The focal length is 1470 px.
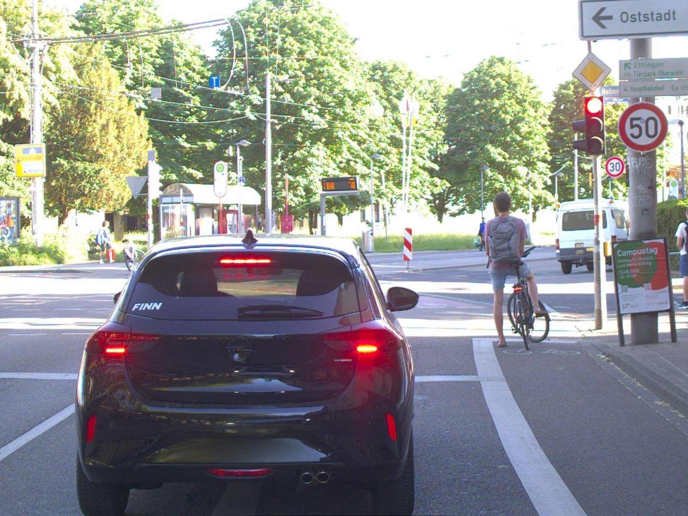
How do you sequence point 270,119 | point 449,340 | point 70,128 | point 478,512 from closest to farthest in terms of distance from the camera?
point 478,512
point 449,340
point 70,128
point 270,119

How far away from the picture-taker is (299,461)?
22.7 ft

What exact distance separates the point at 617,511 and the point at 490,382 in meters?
6.21

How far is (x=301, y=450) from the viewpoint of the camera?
6.91 m

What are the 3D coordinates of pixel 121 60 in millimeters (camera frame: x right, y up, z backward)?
(-9907, 8712, -65475)

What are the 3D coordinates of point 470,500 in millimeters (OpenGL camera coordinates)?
(708, -1346, -8237)

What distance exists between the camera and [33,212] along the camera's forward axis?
56.1 meters

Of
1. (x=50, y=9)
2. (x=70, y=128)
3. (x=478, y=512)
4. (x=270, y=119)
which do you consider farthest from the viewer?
(x=270, y=119)

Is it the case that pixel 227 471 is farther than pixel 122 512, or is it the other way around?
pixel 122 512

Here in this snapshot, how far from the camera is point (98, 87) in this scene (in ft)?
209

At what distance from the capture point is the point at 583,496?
27.0 ft

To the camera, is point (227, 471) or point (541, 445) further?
point (541, 445)

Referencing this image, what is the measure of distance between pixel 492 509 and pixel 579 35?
10.5m

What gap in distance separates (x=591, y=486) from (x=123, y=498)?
284 centimetres

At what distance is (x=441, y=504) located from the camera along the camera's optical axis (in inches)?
318

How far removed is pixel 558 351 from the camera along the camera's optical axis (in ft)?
57.0

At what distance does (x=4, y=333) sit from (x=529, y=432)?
10880 mm

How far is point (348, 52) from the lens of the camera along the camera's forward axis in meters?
76.0

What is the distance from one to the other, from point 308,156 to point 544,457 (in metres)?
68.9

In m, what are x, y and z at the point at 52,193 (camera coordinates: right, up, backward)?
(-11.05, 2.43, -55.78)

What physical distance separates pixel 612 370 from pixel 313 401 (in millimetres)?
8814

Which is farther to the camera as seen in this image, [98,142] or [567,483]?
[98,142]

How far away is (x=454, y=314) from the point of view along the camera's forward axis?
23788 millimetres
